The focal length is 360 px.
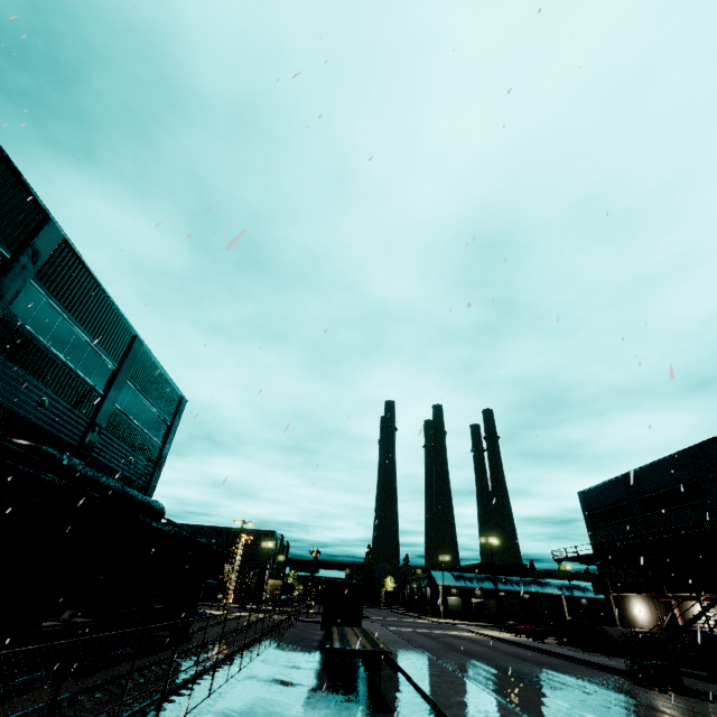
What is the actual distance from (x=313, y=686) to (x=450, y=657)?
44.7 feet

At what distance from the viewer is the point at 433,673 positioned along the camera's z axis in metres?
16.2

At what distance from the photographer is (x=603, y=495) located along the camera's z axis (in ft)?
131

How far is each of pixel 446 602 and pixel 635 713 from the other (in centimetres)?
6895

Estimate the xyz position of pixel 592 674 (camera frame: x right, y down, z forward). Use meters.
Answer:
(13.61, 18.44, 20.89)

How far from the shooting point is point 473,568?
248 feet

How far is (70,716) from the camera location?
331 inches

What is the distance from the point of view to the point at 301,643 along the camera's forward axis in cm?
2580

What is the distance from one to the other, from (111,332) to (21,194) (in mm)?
7535

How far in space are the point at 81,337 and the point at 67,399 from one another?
3007mm

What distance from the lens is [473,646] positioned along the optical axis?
99.0 ft

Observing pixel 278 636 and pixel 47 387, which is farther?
pixel 278 636

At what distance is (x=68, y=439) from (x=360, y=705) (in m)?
16.8

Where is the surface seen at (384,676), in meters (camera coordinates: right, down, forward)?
(1.29, 15.55, 17.55)

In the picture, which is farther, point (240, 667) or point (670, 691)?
point (670, 691)

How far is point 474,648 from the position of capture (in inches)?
1160

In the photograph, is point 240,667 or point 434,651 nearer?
point 240,667

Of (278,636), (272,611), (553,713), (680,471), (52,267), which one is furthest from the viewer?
(272,611)

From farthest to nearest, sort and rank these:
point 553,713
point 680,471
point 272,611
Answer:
point 272,611
point 680,471
point 553,713

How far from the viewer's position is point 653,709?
14.1 meters

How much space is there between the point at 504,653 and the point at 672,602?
16023 mm

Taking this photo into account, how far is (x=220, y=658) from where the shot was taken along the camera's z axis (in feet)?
53.2

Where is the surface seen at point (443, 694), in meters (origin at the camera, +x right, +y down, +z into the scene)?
(3.02, 11.98, 12.80)
